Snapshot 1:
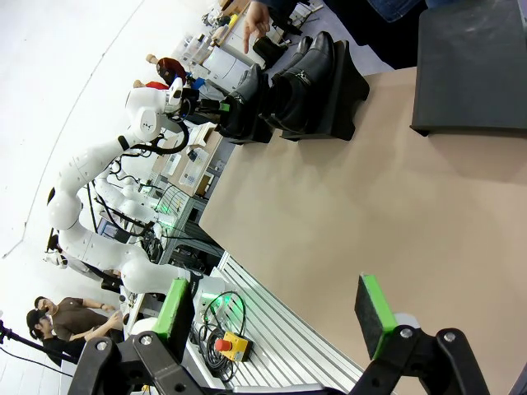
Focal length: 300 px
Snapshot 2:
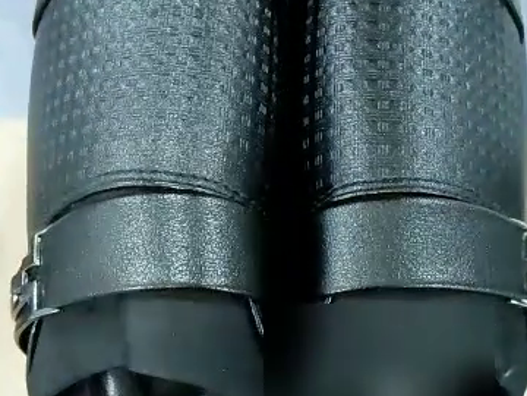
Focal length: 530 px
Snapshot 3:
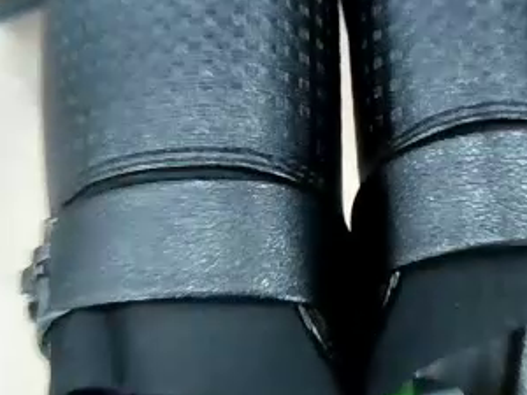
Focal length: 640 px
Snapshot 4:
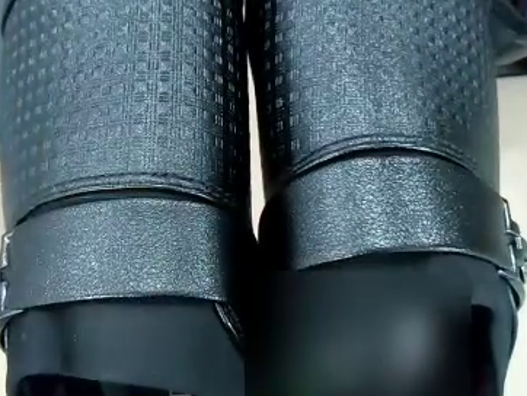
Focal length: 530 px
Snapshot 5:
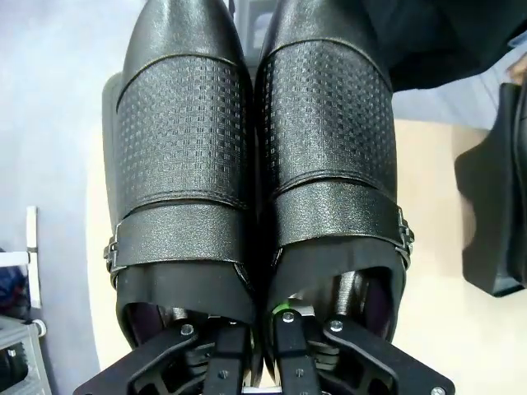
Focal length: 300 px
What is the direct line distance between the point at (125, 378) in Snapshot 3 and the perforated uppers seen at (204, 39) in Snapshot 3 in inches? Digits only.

2.7

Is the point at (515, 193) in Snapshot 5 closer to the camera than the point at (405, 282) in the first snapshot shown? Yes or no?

Yes.

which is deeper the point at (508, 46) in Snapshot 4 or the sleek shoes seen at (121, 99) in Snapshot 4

point at (508, 46) in Snapshot 4

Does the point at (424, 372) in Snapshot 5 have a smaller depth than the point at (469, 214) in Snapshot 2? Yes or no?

Yes.

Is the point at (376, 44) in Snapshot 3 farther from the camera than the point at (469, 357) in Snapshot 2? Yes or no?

Yes.

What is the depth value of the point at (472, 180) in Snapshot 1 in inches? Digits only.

14.6

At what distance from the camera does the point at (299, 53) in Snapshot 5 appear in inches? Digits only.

5.2

